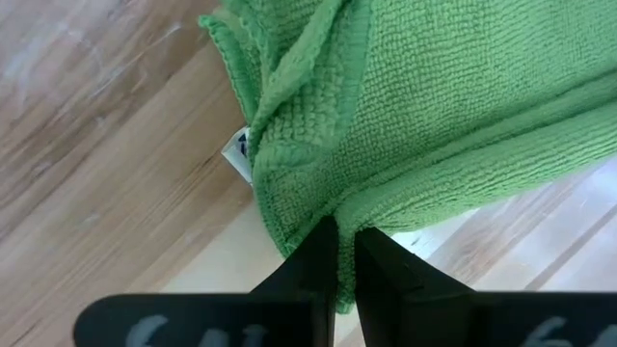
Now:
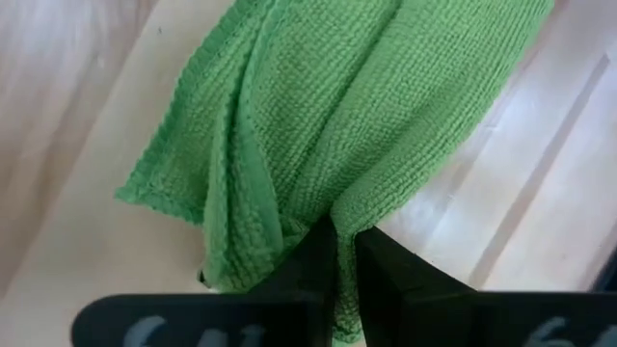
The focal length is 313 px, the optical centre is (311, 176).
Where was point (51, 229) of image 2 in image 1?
[240, 226]
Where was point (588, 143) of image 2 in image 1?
[597, 251]
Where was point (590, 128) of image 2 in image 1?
[603, 241]
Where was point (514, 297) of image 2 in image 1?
on the gripper
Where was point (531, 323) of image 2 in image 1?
on the gripper
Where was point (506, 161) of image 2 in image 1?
[536, 250]
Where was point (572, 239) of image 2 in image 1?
hidden
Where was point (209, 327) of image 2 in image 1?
on the gripper
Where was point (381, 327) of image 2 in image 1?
on the gripper
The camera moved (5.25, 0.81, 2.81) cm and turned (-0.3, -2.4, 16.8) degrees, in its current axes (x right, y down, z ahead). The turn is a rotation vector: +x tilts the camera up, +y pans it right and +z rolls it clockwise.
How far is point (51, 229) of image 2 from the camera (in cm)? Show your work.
In image 1: (240, 226)
Lens distortion: small
Corrected for the turn = (240, 226) rotated by (0.3, 2.4, -16.8) degrees = (271, 240)
Parallax in x = 271 - 51 = 220 px
Pixels from centre = 271 - 311 = -40 px
Depth = (focal length · move right - pixels from centre · move ahead) / parallax = (313 · 5.25 - (-40) · 2.81) / 220 = (1643.25 - (-112.4)) / 220 = 1755.65 / 220 = 8.0 cm
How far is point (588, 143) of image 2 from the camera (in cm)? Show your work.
In image 1: (597, 251)
Lens distortion: small
Corrected for the turn = (597, 251) rotated by (0.3, 2.4, -16.8) degrees = (632, 161)
Parallax in x = 632 - 588 = 44 px
Pixels from centre = 632 - 311 = 321 px
Depth = (focal length · move right - pixels from centre · move ahead) / parallax = (313 · 5.25 - 321 · 2.81) / 44 = (1643.25 - 902.01) / 44 = 741.24 / 44 = 16.8 cm
